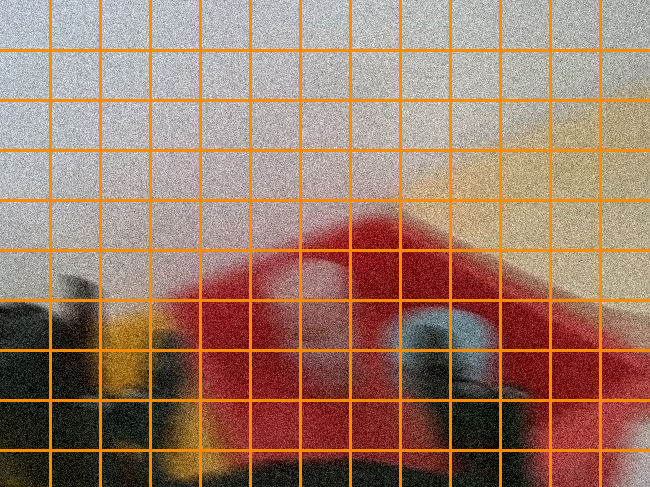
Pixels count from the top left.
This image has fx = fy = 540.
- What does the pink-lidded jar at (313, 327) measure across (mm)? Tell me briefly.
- 49 mm, roughly.
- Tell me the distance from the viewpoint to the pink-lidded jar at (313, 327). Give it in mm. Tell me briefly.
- Approximately 335 mm.
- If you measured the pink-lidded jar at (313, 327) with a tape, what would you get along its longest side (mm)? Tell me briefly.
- I make the pink-lidded jar at (313, 327) about 96 mm.
